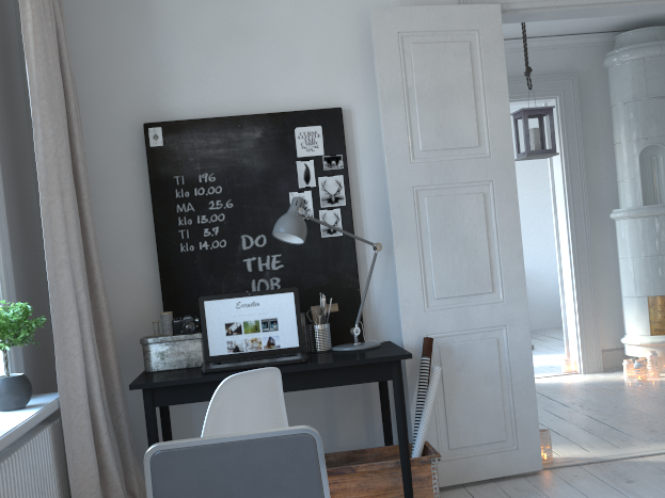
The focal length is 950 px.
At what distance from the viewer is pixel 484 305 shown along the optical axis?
4.62 metres

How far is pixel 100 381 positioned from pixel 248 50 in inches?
68.3

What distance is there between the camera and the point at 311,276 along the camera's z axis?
461cm

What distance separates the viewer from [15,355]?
3.78 m

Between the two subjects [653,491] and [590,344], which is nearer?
[653,491]

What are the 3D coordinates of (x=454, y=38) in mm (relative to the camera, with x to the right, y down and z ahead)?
(592, -1019, 4629)

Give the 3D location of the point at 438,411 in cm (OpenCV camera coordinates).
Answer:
(51, 79, 456)

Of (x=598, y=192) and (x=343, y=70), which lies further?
(x=598, y=192)

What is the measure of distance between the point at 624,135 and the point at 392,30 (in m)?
3.62

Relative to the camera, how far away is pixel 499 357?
464 centimetres

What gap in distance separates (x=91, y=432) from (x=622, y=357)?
17.5ft

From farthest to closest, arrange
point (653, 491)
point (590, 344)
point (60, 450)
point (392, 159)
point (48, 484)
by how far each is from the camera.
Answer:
point (590, 344) > point (392, 159) > point (653, 491) > point (60, 450) > point (48, 484)

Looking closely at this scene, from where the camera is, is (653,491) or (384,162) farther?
(384,162)

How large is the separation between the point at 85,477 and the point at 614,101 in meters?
5.46

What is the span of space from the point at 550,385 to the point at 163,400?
4.31m

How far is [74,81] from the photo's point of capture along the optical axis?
4.49 m

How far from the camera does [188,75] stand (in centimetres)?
463

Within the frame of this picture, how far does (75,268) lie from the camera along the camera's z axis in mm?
3866

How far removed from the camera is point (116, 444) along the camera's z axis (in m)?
4.13

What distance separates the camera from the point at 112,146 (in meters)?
4.60

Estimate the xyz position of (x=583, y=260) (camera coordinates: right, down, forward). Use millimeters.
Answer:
(2093, 98, 7826)

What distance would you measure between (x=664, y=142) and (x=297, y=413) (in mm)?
4214

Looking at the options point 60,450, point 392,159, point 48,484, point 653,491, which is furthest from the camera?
point 392,159
